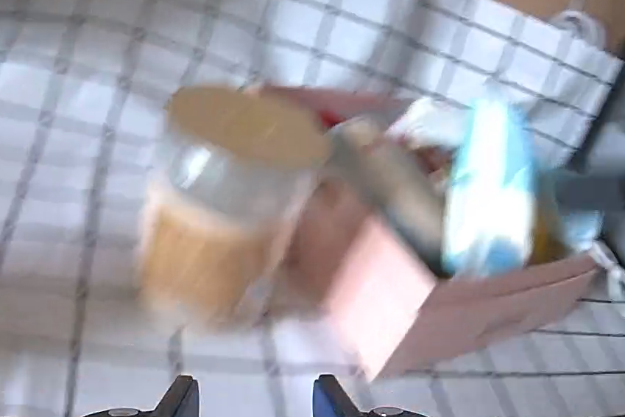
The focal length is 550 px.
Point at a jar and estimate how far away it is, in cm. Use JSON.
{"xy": [237, 161], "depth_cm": 21.2}
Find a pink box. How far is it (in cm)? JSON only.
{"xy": [405, 318], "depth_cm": 25.6}
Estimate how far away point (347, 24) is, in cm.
39.7
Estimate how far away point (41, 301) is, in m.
0.26
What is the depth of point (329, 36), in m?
0.40
